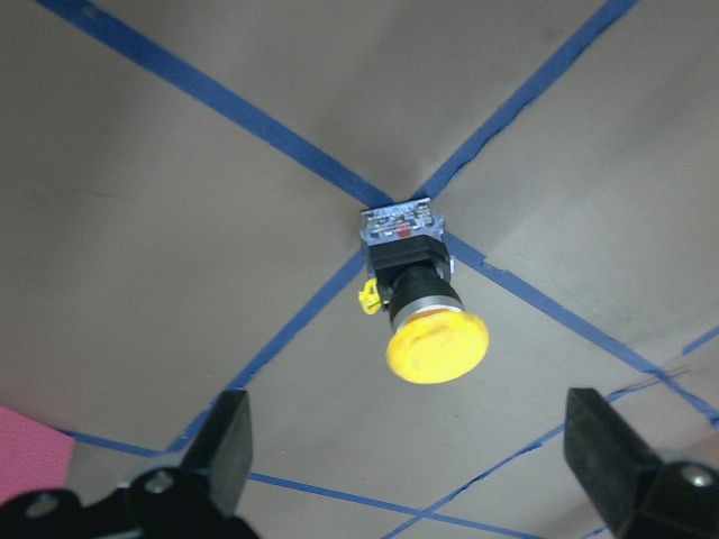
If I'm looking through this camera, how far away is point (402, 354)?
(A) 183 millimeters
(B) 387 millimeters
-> (A)
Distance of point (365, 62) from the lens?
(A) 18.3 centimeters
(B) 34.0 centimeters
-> (A)
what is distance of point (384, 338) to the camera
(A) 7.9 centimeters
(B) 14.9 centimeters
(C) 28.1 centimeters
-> (C)
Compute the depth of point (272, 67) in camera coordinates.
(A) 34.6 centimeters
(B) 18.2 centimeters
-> (B)
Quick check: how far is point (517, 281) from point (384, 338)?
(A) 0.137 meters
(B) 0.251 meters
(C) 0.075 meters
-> (C)
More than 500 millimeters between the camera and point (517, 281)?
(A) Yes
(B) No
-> (B)
